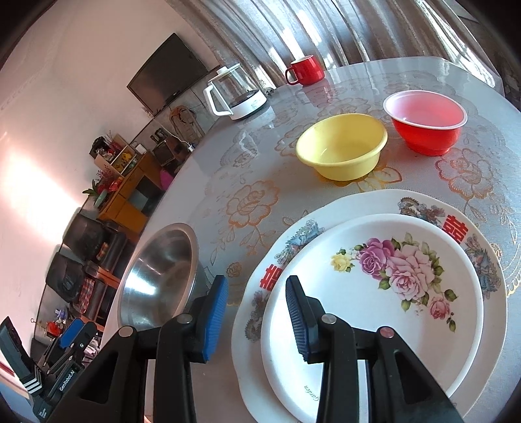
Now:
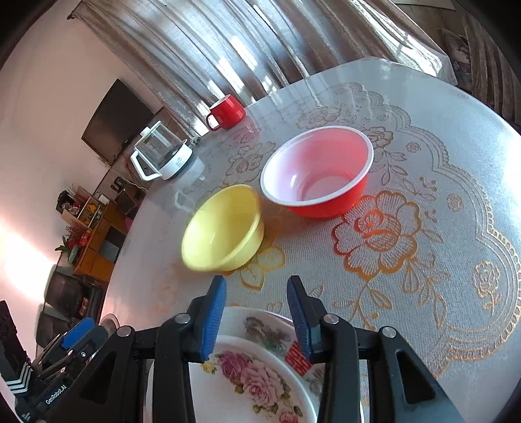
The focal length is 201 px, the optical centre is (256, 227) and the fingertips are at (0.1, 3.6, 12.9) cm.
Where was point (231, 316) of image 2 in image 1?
[383, 198]
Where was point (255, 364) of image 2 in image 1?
[404, 251]
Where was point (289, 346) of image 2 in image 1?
[443, 220]
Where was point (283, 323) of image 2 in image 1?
[436, 201]
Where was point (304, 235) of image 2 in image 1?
[412, 163]
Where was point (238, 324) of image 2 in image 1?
[391, 206]
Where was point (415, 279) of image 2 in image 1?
[495, 207]
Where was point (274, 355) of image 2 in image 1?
[436, 226]
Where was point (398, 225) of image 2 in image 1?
[479, 171]
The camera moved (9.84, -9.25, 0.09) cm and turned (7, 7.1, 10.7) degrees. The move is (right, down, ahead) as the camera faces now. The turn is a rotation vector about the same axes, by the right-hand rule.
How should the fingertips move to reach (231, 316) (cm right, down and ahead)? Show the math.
In image 1: (383, 198)
Lens distortion: too large to triangulate
Depth ~ 14.6 cm
Right of the camera ~ -2.0 cm
Down from the camera ~ 7.0 cm
Offset = (right, down, depth) - fingertips = (-2.0, 7.0, 14.6) - (0.1, 3.6, 12.9) = (-2.1, 3.4, 1.7) cm
Between the fingers? no
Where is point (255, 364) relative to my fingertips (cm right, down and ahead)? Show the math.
In image 1: (404, 251)
Lens distortion: too large to triangulate
Depth ~ 12.9 cm
Right of the camera ~ 0.0 cm
Down from the camera ~ 10.6 cm
Offset = (right, down, depth) - fingertips = (0.0, 10.6, 12.9) - (0.1, 3.6, 12.9) = (-0.1, 7.0, 0.0) cm
Between the fingers? no
